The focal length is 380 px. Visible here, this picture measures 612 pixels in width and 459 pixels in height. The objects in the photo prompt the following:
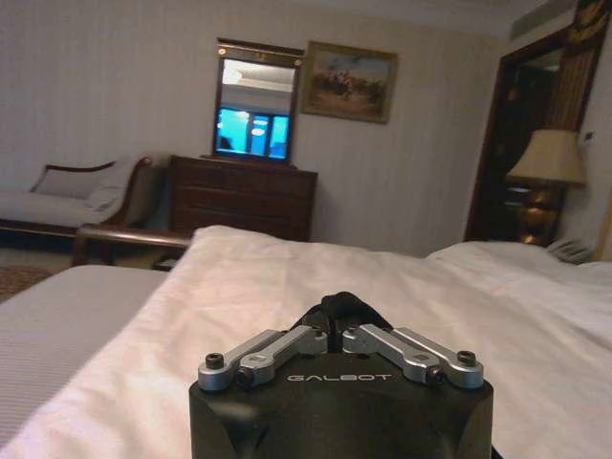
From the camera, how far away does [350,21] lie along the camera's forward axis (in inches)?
124.17

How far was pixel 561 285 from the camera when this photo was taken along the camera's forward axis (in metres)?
1.047

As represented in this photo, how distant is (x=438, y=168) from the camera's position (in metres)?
3.456

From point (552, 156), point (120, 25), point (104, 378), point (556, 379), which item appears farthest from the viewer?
point (120, 25)

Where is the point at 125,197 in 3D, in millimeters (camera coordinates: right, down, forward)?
(-1254, -250, 2602)

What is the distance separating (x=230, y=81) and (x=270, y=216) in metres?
1.200

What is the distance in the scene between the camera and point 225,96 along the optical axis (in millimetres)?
3155

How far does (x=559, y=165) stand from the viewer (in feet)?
6.932

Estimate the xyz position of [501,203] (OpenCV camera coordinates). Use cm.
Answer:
(167.1, -26.0, 322.3)

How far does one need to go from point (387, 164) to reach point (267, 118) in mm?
1147

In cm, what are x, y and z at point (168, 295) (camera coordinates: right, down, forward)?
(-30.8, 13.9, 83.8)

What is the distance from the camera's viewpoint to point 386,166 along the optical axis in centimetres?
341.7

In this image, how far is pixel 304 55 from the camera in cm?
316.4

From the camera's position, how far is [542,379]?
2.168 feet

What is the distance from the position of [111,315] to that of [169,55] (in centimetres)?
270.3

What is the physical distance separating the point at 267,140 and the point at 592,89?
2.302 metres

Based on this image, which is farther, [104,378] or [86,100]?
[86,100]

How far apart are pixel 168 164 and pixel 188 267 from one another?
2028 millimetres

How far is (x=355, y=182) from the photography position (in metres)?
3.420

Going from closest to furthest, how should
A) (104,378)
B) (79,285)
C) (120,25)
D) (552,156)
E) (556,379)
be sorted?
(104,378) < (556,379) < (79,285) < (552,156) < (120,25)

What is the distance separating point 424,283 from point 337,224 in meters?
2.364

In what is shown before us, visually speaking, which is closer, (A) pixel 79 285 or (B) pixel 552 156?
(A) pixel 79 285

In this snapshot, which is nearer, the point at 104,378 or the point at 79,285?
the point at 104,378
